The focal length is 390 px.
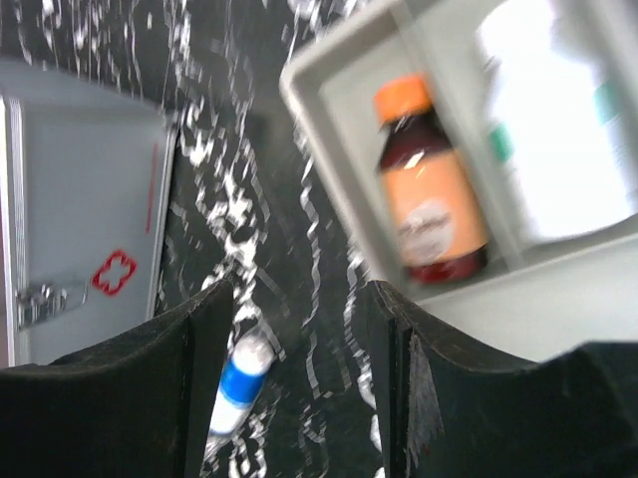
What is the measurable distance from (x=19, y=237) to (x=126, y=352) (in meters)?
0.200

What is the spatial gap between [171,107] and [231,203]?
0.088 metres

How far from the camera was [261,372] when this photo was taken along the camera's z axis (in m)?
0.285

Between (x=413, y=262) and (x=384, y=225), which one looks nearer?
(x=413, y=262)

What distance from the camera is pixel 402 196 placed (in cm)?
19.0

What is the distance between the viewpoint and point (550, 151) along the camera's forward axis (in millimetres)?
160

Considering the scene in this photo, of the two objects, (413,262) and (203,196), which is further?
(203,196)

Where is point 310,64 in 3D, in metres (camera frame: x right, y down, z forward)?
(-0.005, -0.094, 0.206)

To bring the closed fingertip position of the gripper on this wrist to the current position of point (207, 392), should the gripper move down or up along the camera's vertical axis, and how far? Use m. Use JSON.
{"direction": "down", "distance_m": 0.026}

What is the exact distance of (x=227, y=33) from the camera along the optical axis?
0.858ft

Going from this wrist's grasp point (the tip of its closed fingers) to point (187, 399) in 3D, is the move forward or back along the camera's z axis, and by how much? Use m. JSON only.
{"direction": "back", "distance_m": 0.056}

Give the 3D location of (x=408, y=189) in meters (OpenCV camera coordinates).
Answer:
(0.042, -0.025, 0.187)

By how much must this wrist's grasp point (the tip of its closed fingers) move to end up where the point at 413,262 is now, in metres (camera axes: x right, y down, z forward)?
(0.055, -0.007, 0.047)

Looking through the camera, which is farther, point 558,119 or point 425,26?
point 425,26

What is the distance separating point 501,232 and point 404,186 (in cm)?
6.9

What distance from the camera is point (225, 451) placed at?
14.36 inches

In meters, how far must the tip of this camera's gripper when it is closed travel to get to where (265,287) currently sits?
0.152

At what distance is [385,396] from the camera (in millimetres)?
112

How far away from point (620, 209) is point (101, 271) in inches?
12.26

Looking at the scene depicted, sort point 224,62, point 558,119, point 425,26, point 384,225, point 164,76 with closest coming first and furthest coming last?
point 558,119 → point 425,26 → point 384,225 → point 224,62 → point 164,76

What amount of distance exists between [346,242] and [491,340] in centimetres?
10.6

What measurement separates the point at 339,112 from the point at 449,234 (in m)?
0.106

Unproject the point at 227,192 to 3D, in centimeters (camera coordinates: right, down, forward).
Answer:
(-6.8, -3.7, 29.2)

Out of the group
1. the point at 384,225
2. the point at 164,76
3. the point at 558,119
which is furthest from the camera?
the point at 164,76

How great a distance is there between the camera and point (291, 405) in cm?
31.3

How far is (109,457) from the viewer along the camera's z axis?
6.2 centimetres

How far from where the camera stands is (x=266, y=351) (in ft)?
0.954
